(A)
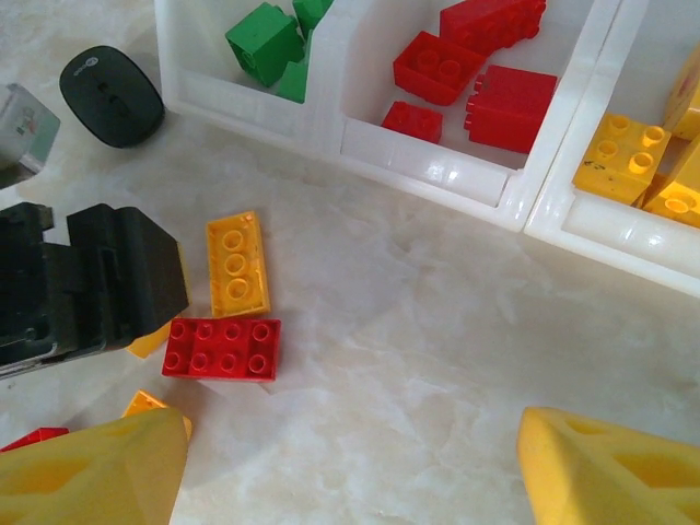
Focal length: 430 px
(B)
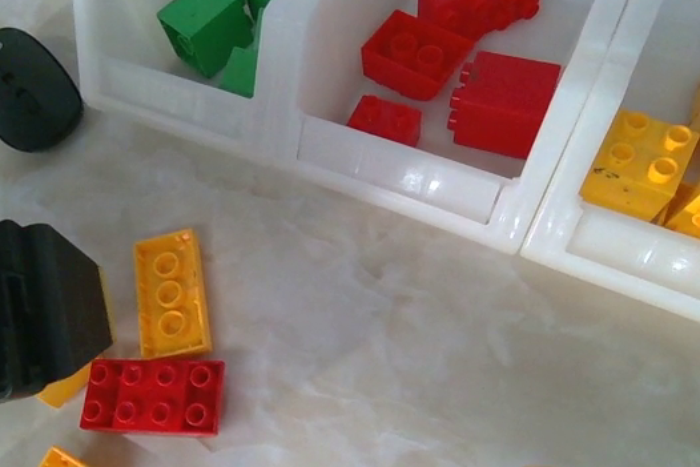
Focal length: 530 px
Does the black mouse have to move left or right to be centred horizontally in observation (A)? Right
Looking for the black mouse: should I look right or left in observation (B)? Left
